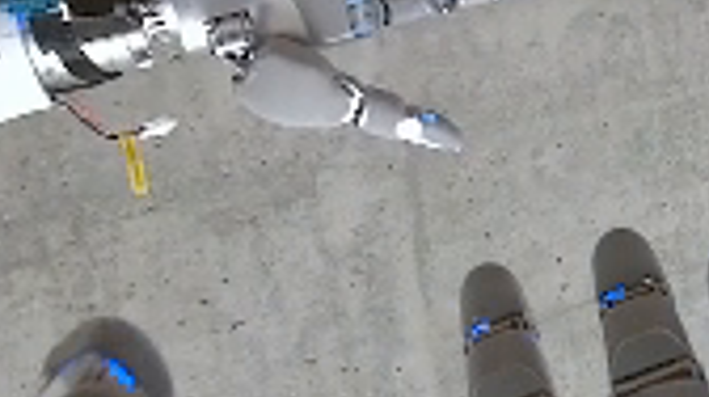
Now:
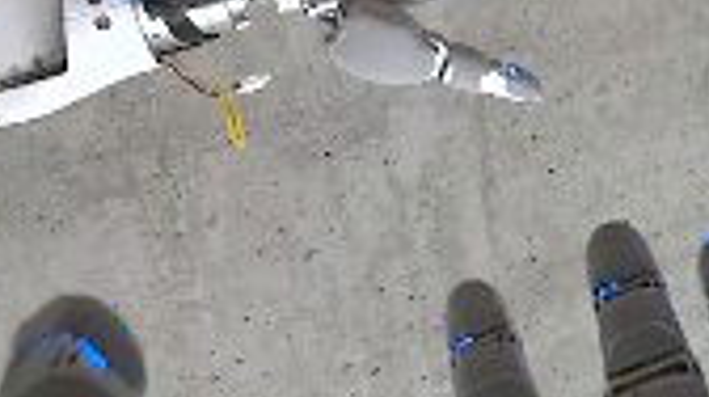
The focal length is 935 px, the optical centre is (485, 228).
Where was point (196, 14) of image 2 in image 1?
[93, 49]
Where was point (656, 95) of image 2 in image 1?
[591, 157]
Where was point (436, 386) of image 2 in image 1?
out of view
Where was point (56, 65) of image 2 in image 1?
out of view
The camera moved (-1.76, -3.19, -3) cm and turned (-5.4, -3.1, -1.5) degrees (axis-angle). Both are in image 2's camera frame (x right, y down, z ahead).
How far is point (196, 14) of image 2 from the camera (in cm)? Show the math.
Match in image 1: (93, 49)
Lens distortion: small, but non-square pixels can throw off triangulation
Estimated depth: about 52.0 cm
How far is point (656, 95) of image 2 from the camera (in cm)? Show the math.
Match in image 1: (591, 157)
Lens distortion: small, but non-square pixels can throw off triangulation
Estimated depth: about 121.3 cm
